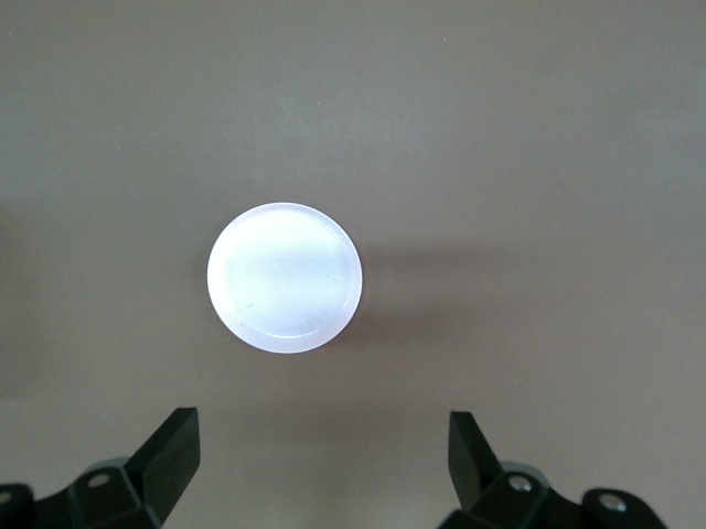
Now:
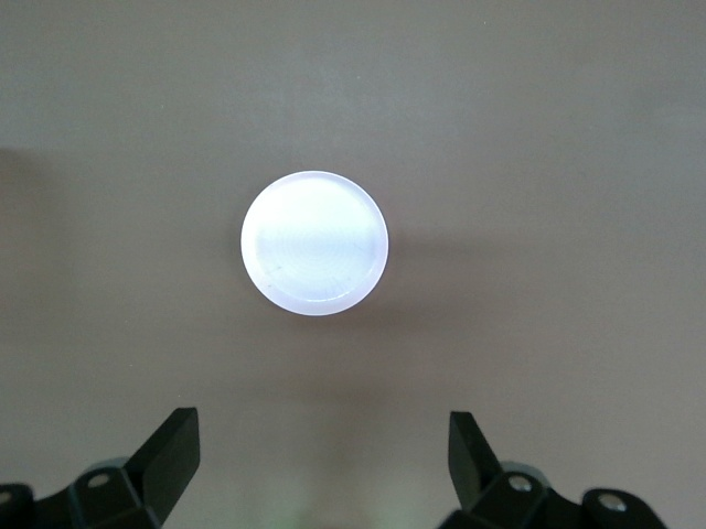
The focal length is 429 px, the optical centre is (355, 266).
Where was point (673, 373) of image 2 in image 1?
[677, 388]
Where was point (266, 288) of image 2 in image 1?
[238, 327]
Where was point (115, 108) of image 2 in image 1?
[70, 152]
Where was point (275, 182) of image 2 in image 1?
[238, 217]
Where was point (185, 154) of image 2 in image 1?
[145, 194]
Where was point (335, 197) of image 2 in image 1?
[304, 228]
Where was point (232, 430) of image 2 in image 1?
[214, 478]
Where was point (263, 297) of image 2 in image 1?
[235, 337]
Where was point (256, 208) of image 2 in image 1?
[220, 246]
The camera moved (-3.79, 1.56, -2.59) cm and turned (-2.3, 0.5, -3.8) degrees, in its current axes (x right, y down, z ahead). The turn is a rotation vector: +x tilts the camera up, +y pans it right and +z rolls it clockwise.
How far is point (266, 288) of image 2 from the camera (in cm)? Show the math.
Same point in image 1: (238, 327)
Lens distortion: small
With the camera's turn undone = (238, 327) rotated by (2.3, -0.5, 3.8) degrees = (231, 302)
Shift in x = 231 - 266 = -35 px
Pixels from centre = 231 - 355 = -124 px
Depth = (focal length * move right - pixels from centre * move ahead) / shift = (429 * (-3.79) - (-124) * (-2.59)) / (-35) = (-1625.91 - 321.16) / (-35) = -1947.07 / (-35) = 55.6 cm
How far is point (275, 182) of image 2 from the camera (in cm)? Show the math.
Same point in image 1: (238, 217)
Lens distortion: small
With the camera's turn undone = (238, 217) rotated by (2.3, -0.5, 3.8) degrees = (237, 191)
Shift in x = 237 - 275 = -38 px
Pixels from centre = 237 - 355 = -118 px
Depth = (focal length * move right - pixels from centre * move ahead) / shift = (429 * (-3.79) - (-118) * (-2.59)) / (-38) = (-1625.91 - 305.62) / (-38) = -1931.53 / (-38) = 50.8 cm
